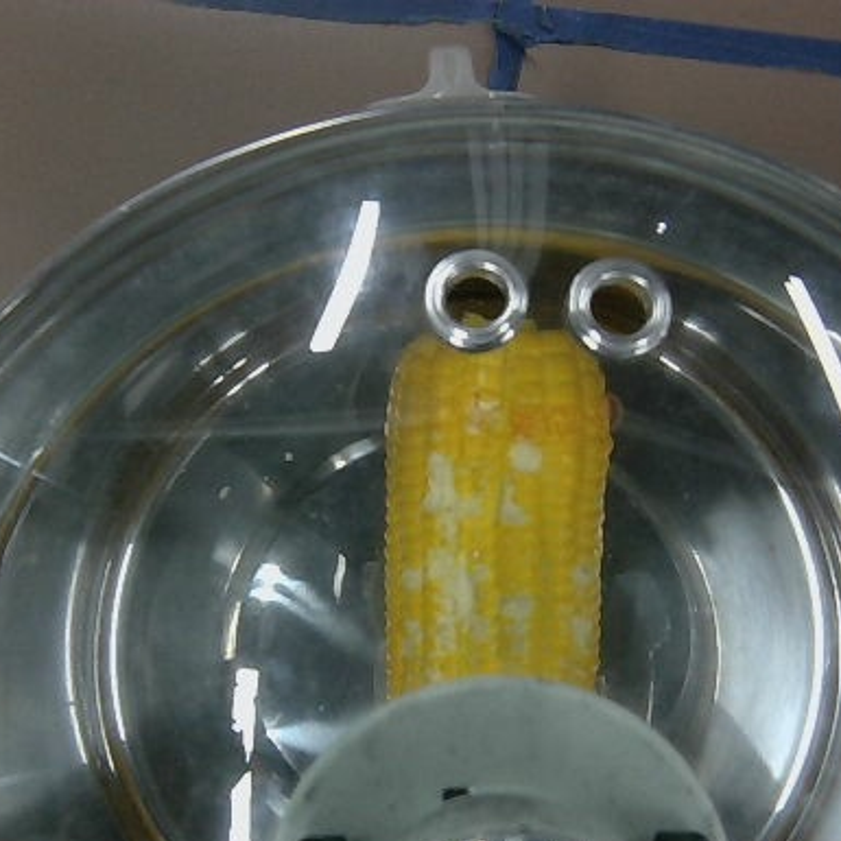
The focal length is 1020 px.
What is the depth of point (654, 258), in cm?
18.3
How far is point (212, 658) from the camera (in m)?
0.272
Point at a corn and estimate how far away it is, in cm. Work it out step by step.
Location: (499, 442)
Endpoints: (388, 510), (602, 513)
Size in pixels = sqrt((602 - 388)**2 + (513 - 510)**2) = 214 px
True size ~ 4.7 cm
Depth = focal length * true size / size in pixels = 1020 * 4.7 / 214 = 22.4 cm
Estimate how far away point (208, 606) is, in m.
0.266
